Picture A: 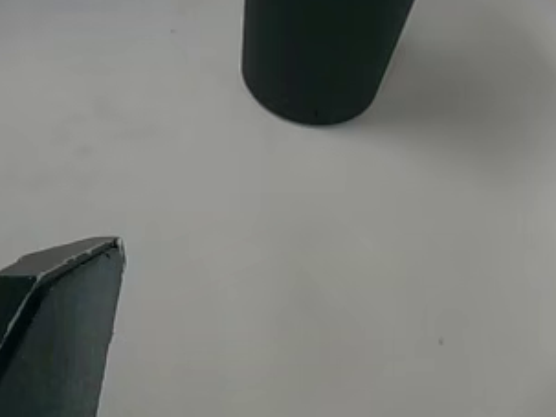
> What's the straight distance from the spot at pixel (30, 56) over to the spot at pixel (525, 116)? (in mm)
About 207 mm.
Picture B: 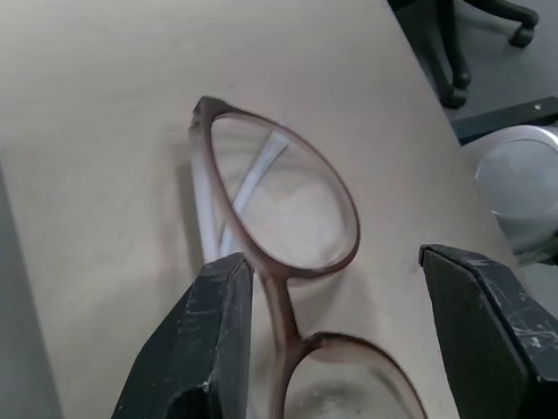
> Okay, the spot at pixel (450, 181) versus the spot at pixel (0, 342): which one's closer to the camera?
The spot at pixel (0, 342).
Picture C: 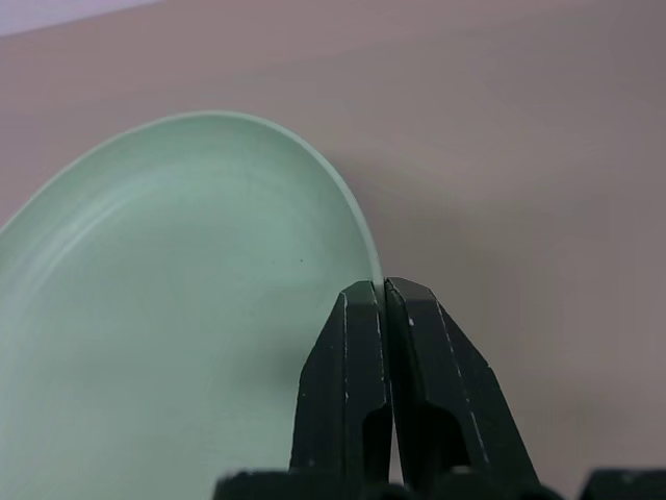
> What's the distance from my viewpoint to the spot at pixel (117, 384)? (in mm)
About 145 mm.
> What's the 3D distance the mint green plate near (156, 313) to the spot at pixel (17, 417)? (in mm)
About 74 mm.
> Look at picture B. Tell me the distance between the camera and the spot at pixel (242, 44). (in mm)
About 158 mm.
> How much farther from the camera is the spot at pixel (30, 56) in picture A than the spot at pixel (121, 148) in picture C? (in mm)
116 mm.
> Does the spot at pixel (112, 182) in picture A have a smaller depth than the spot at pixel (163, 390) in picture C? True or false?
False.
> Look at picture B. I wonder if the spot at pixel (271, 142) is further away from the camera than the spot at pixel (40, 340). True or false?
True.
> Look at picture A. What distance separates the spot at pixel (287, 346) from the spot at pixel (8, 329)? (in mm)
About 160 mm.
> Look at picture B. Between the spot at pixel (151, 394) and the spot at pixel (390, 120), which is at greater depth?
The spot at pixel (390, 120).
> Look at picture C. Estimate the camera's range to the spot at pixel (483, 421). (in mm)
About 62 mm.
